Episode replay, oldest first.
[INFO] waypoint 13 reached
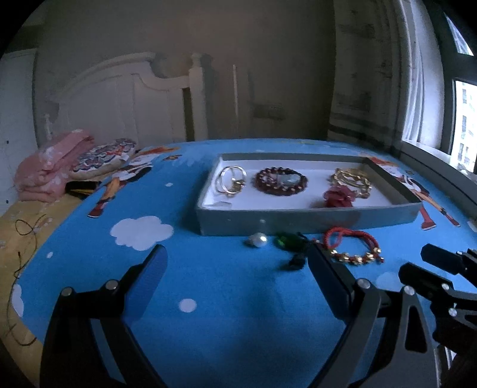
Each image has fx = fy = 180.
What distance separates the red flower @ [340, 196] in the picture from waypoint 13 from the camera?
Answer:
About 19.7 centimetres from the camera.
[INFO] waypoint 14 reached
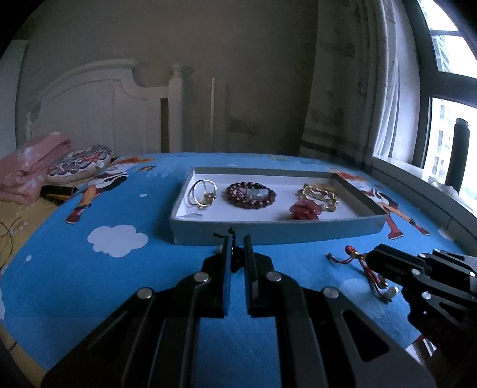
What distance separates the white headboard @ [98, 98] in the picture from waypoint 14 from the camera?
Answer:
Estimated at 75.3 centimetres.
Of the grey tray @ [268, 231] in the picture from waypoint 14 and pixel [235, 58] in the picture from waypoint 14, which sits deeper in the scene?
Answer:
I'd go with pixel [235, 58] in the picture from waypoint 14.
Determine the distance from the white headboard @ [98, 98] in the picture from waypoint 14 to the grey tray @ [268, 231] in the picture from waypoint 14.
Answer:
About 121.8 centimetres.
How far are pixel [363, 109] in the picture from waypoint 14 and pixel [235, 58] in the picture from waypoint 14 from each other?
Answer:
They're about 71.1 centimetres apart.
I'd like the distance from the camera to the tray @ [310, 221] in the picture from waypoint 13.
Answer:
Estimated at 17.0 centimetres.
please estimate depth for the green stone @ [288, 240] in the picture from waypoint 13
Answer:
Its depth is about 16.8 centimetres.
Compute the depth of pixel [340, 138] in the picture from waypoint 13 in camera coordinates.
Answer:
Pixel [340, 138] in the picture from waypoint 13 sits about 68.3 centimetres away.
